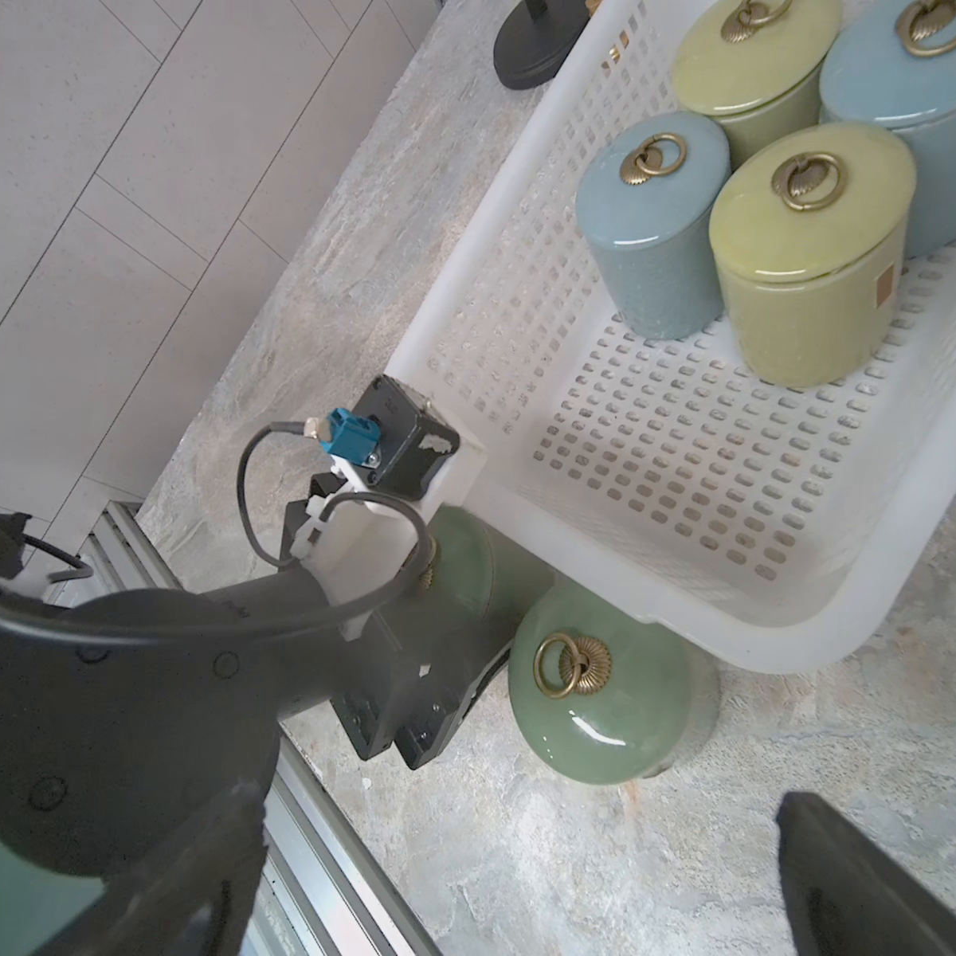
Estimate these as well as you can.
Which way should the blue canister near (930, 64) slide to get closer to the centre of the photo, right or left?

left

Which edge of the image, right or left, should be trimmed inward to remove the green canister near (612, 685) while keeping the olive glazed canister near (808, 217)?

left

If I tell a helper to swap the blue canister near (930, 64) with the green canister near (612, 685), in which direction would they carry the green canister near (612, 685) across the image, left or right?

right

Which way must the camera pan, right or left, for the olive glazed canister near (808, 217) to leave the frame without ever passing the middle?

left

In image coordinates where y increases downward, which object has the bigger y value: the blue canister near (930, 64) or the green canister near (612, 685)?

the green canister

